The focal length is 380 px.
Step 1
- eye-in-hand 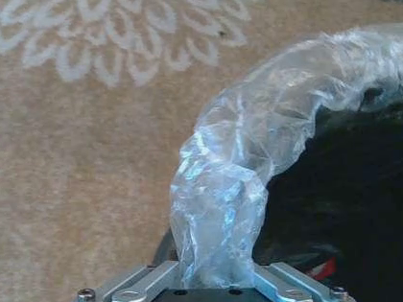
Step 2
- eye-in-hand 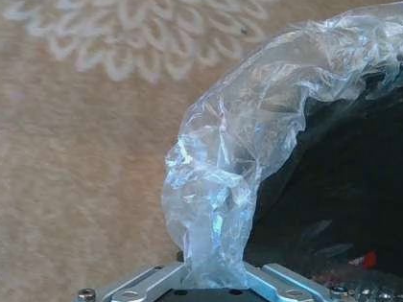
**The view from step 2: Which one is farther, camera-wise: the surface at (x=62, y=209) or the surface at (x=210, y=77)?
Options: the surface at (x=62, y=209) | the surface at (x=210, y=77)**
the surface at (x=210, y=77)

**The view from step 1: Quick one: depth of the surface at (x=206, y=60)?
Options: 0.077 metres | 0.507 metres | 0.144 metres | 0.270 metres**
0.507 metres

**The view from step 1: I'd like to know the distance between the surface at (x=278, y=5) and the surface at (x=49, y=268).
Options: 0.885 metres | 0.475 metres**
0.475 metres

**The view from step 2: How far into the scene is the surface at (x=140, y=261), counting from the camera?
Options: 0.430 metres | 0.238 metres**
0.430 metres

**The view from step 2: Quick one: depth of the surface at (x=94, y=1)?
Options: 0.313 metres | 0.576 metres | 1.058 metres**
0.576 metres

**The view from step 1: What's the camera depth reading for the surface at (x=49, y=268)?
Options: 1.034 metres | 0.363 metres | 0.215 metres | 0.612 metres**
0.363 metres

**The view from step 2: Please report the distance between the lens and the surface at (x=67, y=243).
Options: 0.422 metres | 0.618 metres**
0.422 metres

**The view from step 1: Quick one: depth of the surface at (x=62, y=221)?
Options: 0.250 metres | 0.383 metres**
0.383 metres

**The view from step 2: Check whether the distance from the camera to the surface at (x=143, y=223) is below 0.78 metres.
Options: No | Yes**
Yes

